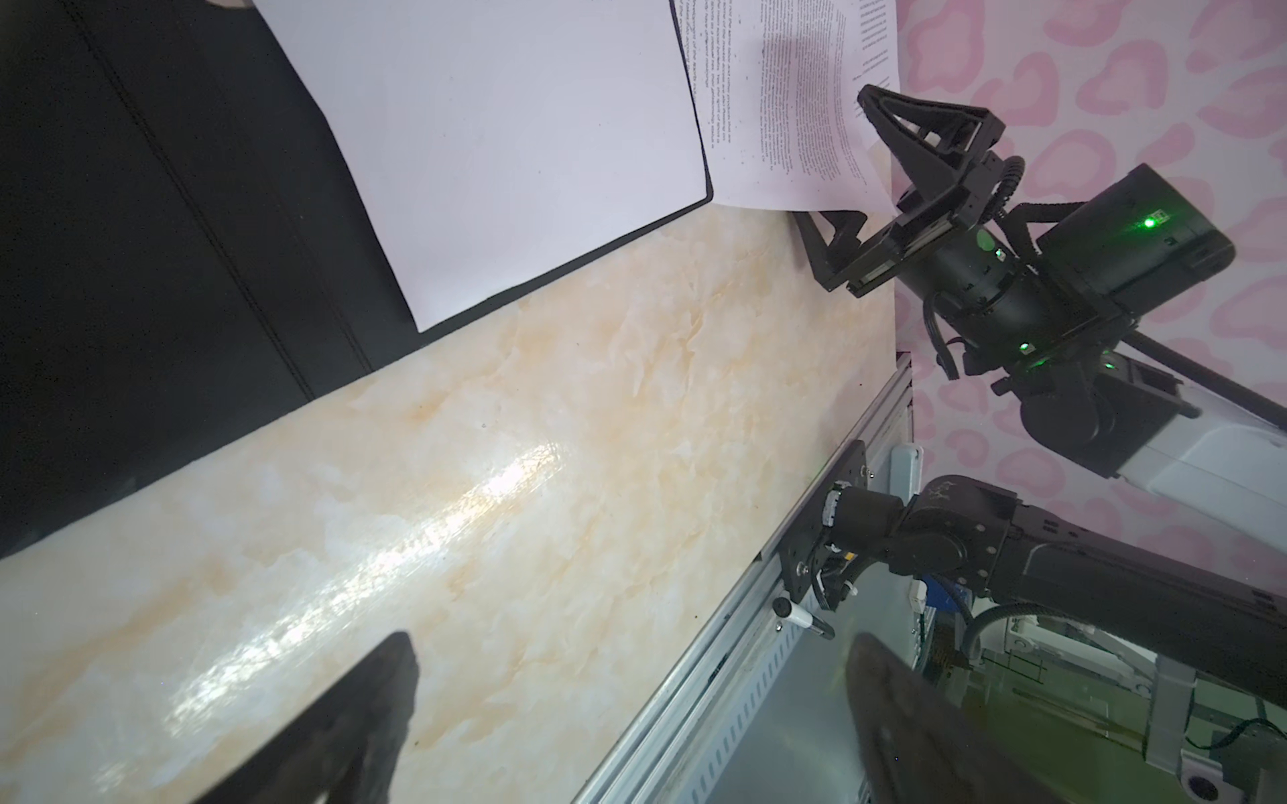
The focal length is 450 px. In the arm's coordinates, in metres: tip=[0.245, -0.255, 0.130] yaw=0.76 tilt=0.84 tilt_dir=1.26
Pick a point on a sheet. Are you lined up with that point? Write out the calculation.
Sheet: at (784, 59)
Spot straight below the gripper: (407, 514)
Error right in the picture ≈ 0.288 m
Error up in the picture ≈ 0.271 m
Picture right, in the arm's axes = (cos(yaw), sin(yaw)) = (cos(0.76), sin(0.76)) = (0.725, 0.689)
Picture up, in the arm's axes = (-sin(yaw), cos(yaw)) = (-0.689, 0.725)
Move = error right × picture right + error up × picture up = 0.288 × (0.725, 0.689) + 0.271 × (-0.689, 0.725) = (0.022, 0.395) m
Goal = tip + move = (0.245, -0.255) + (0.022, 0.395) = (0.267, 0.140) m
Distance to move = √(0.022² + 0.395²) = 0.396 m
Lined up (within 0.02 m)? 0.396 ≥ 0.02, so no
